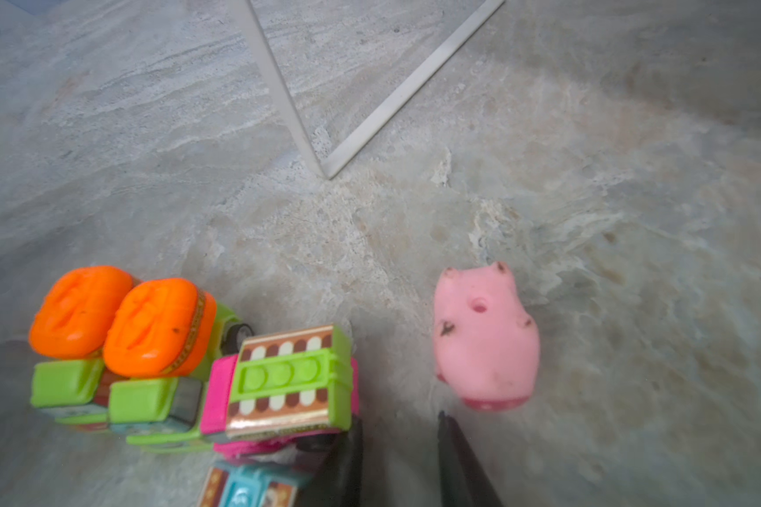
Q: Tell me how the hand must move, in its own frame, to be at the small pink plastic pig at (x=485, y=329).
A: Move the gripper 26 mm right, 33 mm up and 6 mm forward.
